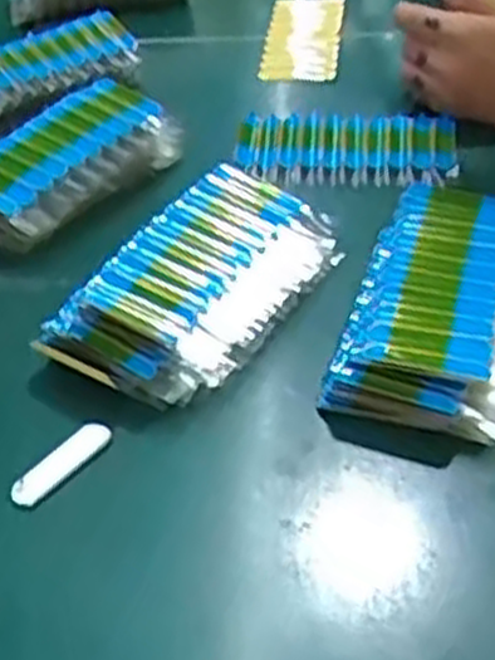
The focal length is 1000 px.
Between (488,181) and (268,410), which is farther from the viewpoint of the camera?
(488,181)

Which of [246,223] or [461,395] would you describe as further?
[246,223]

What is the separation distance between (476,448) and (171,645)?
0.585 feet

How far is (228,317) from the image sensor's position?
1.794 feet

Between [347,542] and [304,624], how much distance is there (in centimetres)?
4.7

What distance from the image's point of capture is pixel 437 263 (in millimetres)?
565

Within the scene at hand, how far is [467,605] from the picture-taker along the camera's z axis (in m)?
0.43

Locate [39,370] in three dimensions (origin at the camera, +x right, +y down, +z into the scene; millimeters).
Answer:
(-117, 23, 554)

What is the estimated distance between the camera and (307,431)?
521 mm

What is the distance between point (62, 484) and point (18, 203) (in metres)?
0.22

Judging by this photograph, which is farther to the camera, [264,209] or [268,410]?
[264,209]

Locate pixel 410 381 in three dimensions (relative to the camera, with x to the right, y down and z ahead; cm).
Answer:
(8.1, 2.6, 50.7)

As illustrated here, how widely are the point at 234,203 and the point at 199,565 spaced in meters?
0.23

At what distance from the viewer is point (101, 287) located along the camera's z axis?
0.54 meters

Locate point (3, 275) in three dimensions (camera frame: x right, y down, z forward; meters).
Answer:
(-0.153, -0.034, 0.614)

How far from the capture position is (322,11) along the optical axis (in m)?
0.86

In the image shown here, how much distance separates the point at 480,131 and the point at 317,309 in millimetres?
247

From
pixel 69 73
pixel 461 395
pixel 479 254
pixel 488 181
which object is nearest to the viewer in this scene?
pixel 461 395

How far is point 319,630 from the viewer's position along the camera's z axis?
0.42m

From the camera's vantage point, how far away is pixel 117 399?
525 mm

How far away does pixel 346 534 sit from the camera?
464 millimetres

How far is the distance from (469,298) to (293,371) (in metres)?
0.10

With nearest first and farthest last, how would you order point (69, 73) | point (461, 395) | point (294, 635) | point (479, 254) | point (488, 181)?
point (294, 635) < point (461, 395) < point (479, 254) < point (488, 181) < point (69, 73)
